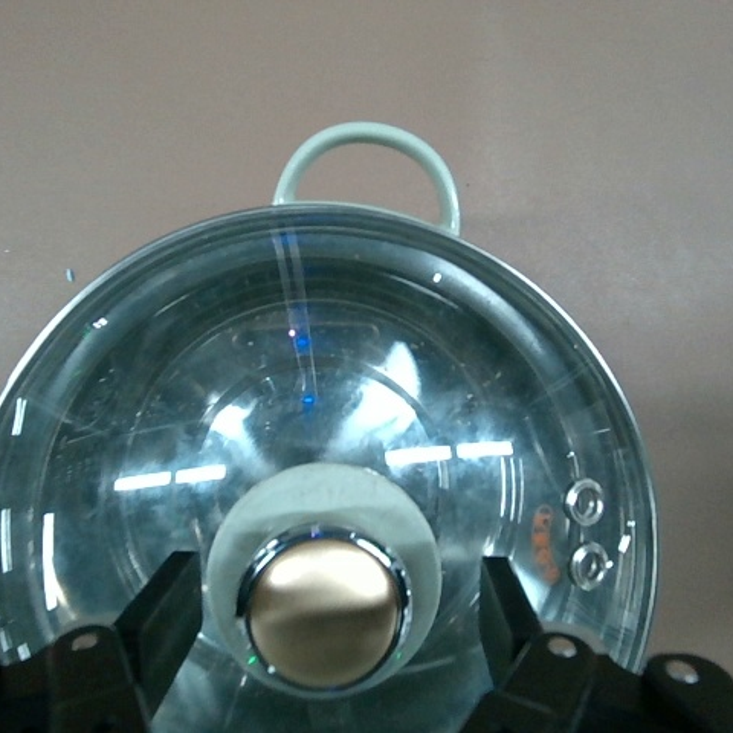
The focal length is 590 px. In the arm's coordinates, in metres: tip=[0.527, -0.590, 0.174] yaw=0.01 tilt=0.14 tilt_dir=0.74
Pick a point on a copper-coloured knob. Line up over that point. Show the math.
Copper-coloured knob: at (321, 611)
Going straight down, the gripper lands at: (340, 596)
Error right in the image ≈ -0.006 m
Error up in the image ≈ 0.003 m
Image right, in the arm's axes = (cos(yaw), sin(yaw)) = (cos(0.01), sin(0.01)) = (1.000, 0.010)
Image up, in the arm's axes = (-sin(yaw), cos(yaw)) = (-0.010, 1.000)
Move = error right * image right + error up * image up = -0.006 * (1.000, 0.010) + 0.003 * (-0.010, 1.000) = (-0.006, 0.003) m
Target = tip + move = (0.527, -0.590) + (-0.006, 0.003) = (0.521, -0.587) m
Length of the move = sqrt((-0.006)^2 + 0.003^2) = 0.007 m
Lined up to begin with (within 0.02 m)? 0.007 < 0.02, so yes
